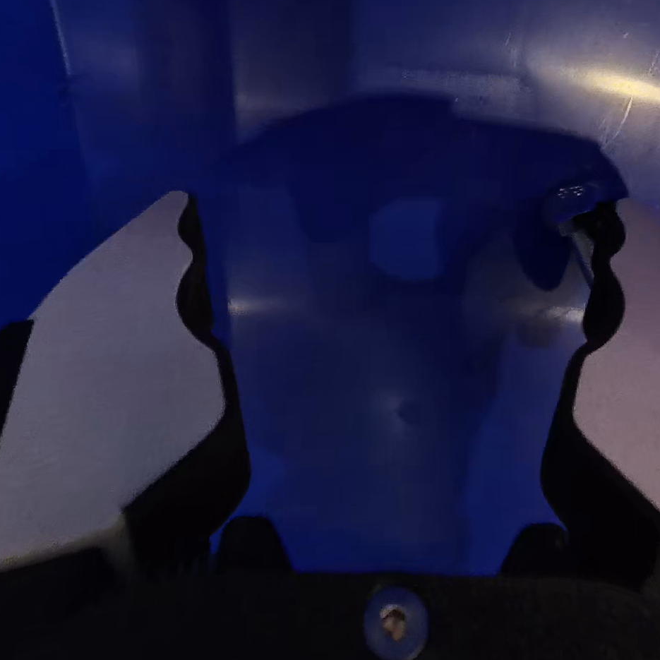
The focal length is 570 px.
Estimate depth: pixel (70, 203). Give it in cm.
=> Its depth is about 15.4 cm.
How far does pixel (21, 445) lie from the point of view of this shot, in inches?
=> 3.0 in from the camera.
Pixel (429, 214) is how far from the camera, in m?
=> About 0.142 m from the camera.
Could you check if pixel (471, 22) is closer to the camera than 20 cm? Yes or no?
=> yes
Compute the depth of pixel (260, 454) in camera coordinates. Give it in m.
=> The camera is 0.211 m from pixel (260, 454).
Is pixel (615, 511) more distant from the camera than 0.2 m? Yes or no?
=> no
